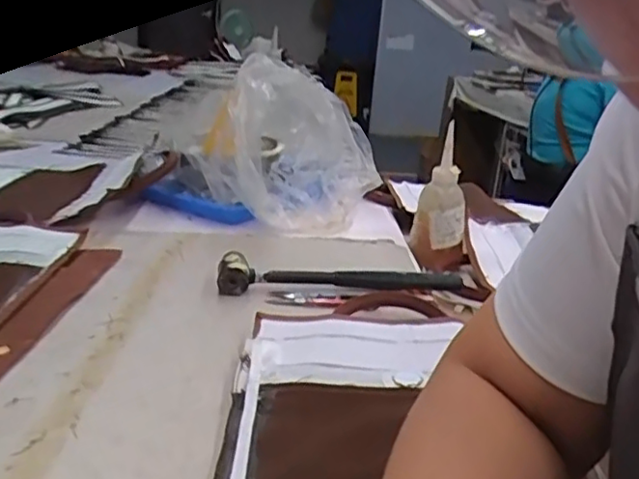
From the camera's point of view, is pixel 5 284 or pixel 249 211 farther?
pixel 249 211

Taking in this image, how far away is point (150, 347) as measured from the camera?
0.514 metres

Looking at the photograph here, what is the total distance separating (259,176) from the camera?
0.799 m

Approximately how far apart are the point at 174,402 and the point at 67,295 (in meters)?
0.201

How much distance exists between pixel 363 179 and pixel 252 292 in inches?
17.17

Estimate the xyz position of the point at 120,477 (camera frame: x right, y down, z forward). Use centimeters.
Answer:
(-11.5, 13.7, 37.1)

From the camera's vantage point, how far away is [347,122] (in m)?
1.046

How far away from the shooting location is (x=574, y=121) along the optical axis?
193.6cm

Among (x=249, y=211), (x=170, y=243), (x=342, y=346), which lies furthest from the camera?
(x=249, y=211)

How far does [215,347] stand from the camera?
20.95 inches

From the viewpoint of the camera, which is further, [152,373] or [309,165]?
[309,165]

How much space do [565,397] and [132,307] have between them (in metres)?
0.399

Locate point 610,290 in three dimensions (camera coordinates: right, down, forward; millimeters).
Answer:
(123, 21, 272)

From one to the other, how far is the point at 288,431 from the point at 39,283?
317mm

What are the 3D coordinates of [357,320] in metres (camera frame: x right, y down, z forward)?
(0.032, 0.068, 0.542)

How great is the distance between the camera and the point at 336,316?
0.542 meters

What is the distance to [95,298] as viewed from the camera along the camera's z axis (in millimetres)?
592

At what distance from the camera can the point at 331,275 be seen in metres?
0.644

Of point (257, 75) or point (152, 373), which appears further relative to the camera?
point (257, 75)

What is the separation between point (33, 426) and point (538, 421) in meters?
0.304

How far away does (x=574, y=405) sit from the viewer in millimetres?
305

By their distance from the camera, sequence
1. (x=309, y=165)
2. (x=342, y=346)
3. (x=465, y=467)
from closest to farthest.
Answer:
(x=465, y=467)
(x=342, y=346)
(x=309, y=165)

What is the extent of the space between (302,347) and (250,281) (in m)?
0.140
